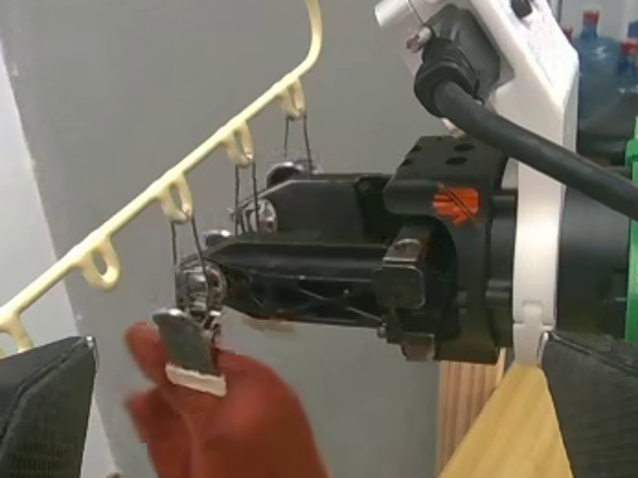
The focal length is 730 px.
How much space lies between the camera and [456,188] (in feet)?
0.611

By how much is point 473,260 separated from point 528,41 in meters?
0.053

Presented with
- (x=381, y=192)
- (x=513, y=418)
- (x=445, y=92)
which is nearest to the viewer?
(x=445, y=92)

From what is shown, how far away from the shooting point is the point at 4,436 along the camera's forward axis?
0.068 meters

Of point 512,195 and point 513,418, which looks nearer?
point 512,195

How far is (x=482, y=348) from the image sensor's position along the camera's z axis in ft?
0.651

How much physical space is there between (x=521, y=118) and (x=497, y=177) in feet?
0.053

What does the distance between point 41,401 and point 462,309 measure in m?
0.135

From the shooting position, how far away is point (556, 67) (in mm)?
183

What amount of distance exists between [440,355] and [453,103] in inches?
3.15

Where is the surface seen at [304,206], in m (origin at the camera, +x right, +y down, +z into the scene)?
(-0.005, -0.010, 0.221)

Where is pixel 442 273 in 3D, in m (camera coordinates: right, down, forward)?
(0.032, 0.009, 0.192)

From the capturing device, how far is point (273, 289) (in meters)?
0.212

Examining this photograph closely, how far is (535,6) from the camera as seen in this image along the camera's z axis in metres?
0.185

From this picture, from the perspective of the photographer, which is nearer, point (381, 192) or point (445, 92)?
point (445, 92)

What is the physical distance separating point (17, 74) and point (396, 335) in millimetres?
855

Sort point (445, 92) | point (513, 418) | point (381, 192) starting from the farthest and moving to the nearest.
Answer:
1. point (513, 418)
2. point (381, 192)
3. point (445, 92)

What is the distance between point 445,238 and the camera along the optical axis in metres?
0.194

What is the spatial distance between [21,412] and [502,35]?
0.139m

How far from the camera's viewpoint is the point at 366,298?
0.655 ft

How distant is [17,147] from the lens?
93.0 centimetres

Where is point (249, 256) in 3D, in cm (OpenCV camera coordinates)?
(-2.1, 0.5, 21.2)
